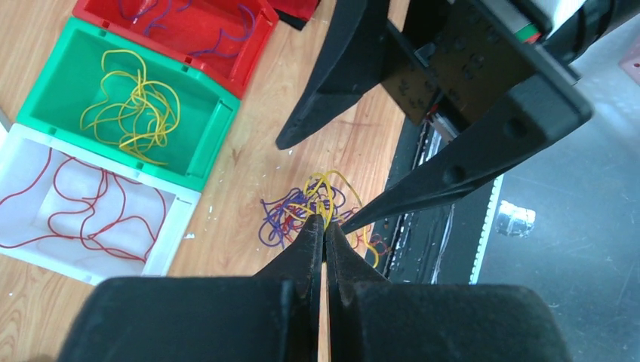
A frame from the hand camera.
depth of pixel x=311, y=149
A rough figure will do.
44 cm
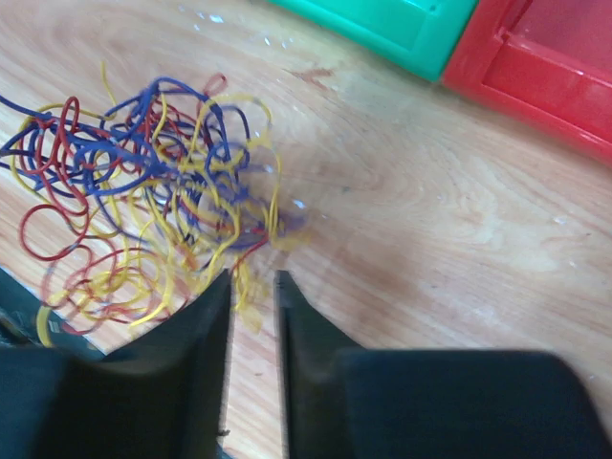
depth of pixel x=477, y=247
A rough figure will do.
20 cm
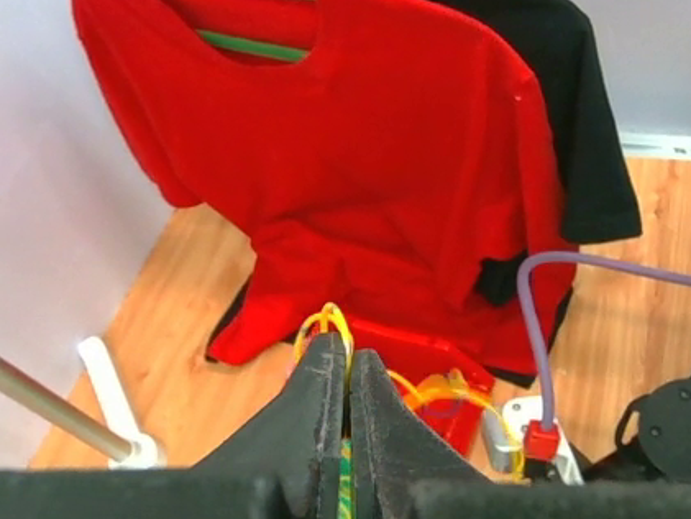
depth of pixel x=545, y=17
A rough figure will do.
47 cm
